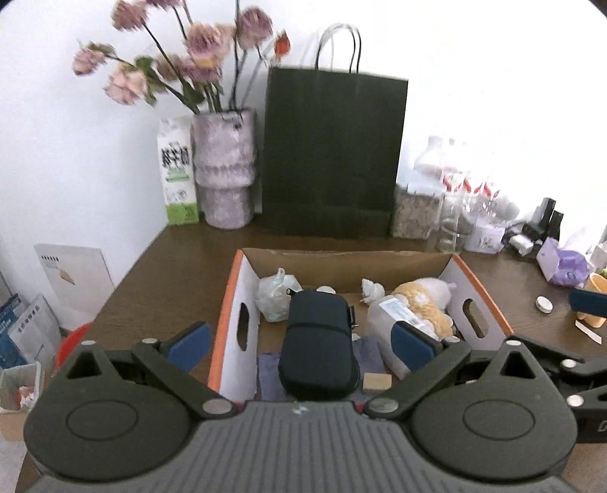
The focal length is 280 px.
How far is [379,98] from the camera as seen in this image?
0.429 metres

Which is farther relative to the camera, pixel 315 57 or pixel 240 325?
pixel 315 57

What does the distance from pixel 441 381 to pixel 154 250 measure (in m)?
0.545

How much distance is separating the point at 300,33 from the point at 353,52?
11.6 centimetres

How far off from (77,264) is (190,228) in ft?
2.042

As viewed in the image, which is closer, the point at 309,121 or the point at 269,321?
the point at 269,321

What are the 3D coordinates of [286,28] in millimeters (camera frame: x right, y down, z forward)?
(-31, -463, 446)

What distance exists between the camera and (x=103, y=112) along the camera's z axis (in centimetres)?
53.2

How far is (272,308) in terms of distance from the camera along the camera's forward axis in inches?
13.10

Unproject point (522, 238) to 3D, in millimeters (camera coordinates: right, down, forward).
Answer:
(579, -40, 574)

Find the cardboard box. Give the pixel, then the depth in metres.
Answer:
(476,292), 0.336 metres

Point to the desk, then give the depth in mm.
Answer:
[171, 273], 445 mm

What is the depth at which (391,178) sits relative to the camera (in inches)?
19.67

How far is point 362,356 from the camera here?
1.015ft

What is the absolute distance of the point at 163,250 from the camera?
50.4 cm

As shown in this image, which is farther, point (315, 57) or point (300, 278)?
point (315, 57)

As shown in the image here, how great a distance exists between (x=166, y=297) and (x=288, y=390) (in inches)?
10.20

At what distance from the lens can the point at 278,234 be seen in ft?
1.874

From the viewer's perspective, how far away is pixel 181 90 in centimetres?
42.2

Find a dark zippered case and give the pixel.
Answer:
(319,347)
